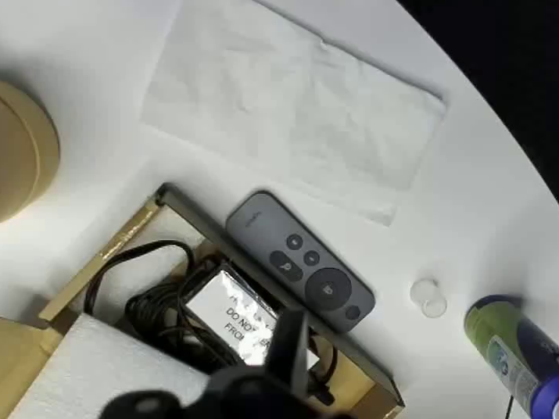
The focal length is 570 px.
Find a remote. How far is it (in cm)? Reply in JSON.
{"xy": [267, 230], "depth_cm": 44.9}
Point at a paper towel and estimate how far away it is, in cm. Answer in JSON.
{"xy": [260, 91], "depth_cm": 41.8}
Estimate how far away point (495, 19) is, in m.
1.124
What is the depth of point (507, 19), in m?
1.127
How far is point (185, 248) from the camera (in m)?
0.440
